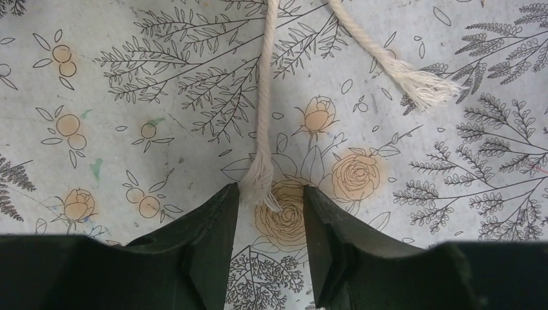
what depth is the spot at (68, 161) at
5.9 in
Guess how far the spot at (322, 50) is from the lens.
5.7 in
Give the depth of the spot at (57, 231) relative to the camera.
6.0 in
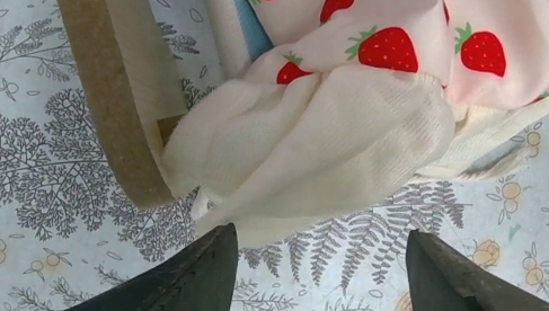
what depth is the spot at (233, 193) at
6.0 in
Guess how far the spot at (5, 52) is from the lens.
11.0 in
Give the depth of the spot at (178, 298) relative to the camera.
3.7 in
